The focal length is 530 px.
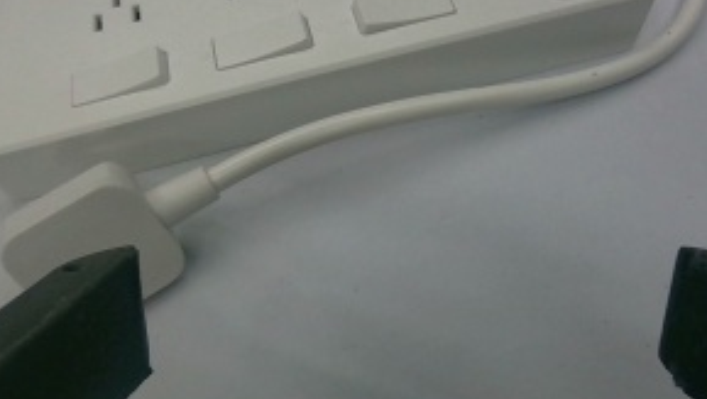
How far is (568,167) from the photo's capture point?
0.528 feet

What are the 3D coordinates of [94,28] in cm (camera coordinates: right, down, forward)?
(-8.4, -5.5, 17.4)

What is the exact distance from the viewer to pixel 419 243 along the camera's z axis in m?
0.153

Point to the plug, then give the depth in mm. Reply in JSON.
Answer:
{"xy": [84, 223], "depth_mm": 130}

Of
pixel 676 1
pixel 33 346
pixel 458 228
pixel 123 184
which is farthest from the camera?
pixel 676 1

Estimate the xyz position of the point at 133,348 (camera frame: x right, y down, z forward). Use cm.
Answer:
(-3.5, 2.4, 8.4)

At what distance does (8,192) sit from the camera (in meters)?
0.166

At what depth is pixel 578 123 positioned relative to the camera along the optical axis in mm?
168

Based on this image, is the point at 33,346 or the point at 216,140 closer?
the point at 33,346

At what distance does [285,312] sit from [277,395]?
0.022 meters

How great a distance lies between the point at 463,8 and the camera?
0.533 ft

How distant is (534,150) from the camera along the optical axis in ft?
0.540

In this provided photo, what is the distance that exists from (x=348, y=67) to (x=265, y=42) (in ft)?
0.086

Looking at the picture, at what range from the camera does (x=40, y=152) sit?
15.6cm

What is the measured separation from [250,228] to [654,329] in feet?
0.376

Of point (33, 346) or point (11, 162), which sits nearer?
point (33, 346)

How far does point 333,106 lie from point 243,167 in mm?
38

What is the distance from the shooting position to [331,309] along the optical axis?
14.6 centimetres

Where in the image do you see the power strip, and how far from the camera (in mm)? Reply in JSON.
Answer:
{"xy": [299, 30], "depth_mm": 160}
